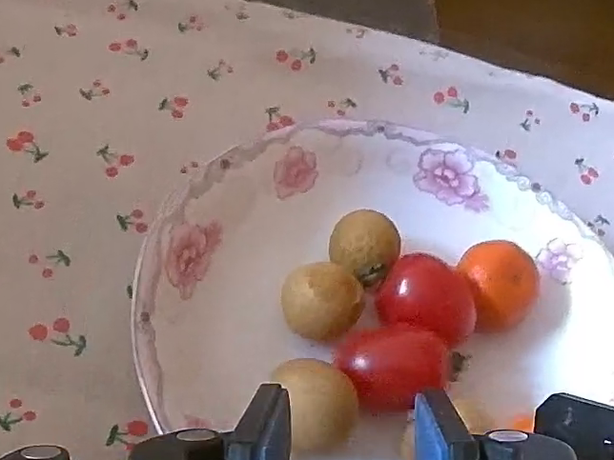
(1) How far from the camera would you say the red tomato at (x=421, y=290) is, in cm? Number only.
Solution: 23.3
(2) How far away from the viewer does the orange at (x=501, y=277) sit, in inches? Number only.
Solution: 9.9
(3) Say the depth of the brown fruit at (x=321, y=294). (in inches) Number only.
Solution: 8.9
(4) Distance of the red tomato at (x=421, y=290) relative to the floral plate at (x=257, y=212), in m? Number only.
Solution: 0.064
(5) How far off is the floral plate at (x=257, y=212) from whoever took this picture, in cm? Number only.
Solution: 25.0
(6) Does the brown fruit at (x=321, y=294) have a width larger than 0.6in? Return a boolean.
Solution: True
